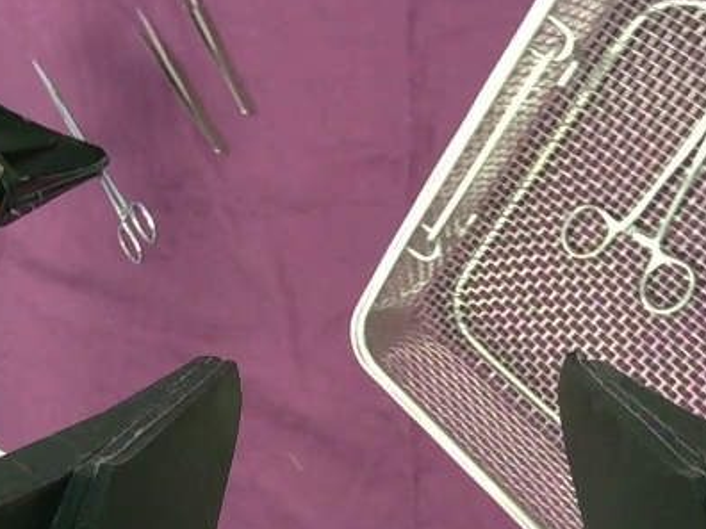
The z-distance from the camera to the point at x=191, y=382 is 126mm.
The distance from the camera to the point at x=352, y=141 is 428mm.
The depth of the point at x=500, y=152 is 337mm.
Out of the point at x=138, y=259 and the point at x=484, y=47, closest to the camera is the point at x=484, y=47.
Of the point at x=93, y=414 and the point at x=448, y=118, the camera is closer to the point at x=448, y=118.
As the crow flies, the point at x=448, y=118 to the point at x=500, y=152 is 59mm.
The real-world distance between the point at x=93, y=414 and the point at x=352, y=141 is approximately 393mm.
